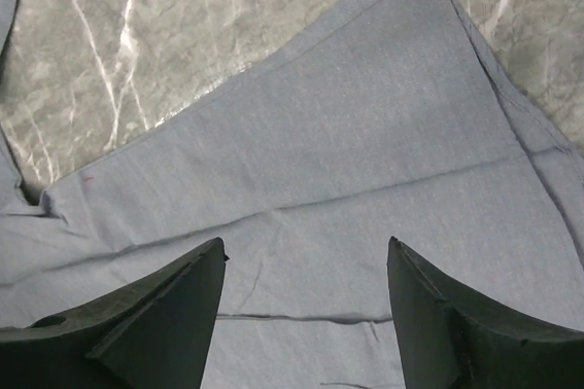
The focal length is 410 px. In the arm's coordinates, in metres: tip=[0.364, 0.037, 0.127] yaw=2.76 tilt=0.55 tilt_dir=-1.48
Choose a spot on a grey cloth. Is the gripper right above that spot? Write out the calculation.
Grey cloth: pixel (384, 127)
Where the gripper would land: (359, 161)
Gap right in the image ≈ 0.014 m
Gap up in the image ≈ 0.022 m
Image right, in the arm's axes = (cos(yaw), sin(yaw)) = (cos(2.76), sin(2.76)) = (-0.928, 0.372)
Image up, in the arm's axes = (-sin(yaw), cos(yaw)) = (-0.372, -0.928)
Move = gap right × image right + gap up × image up = 0.014 × (-0.928, 0.372) + 0.022 × (-0.372, -0.928) = (-0.021, -0.015) m
New position = tip + move = (0.364, 0.037) + (-0.021, -0.015) = (0.343, 0.022) m
Distance to move = √((-0.021)² + (-0.015)²) = 0.026 m
Lined up (within 0.02 m)? 0.026 ≥ 0.02, so no
